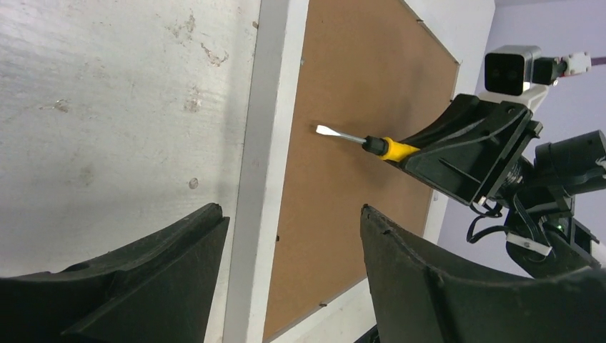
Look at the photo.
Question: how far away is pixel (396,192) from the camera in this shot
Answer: 41.1cm.

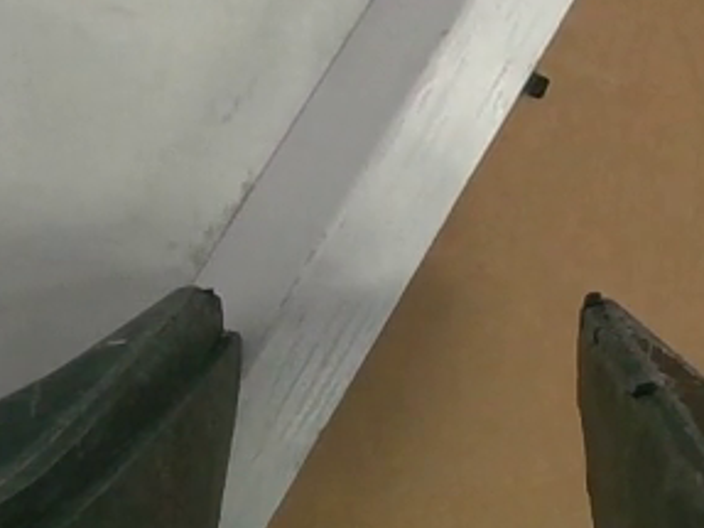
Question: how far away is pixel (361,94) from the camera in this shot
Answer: 17.4cm.

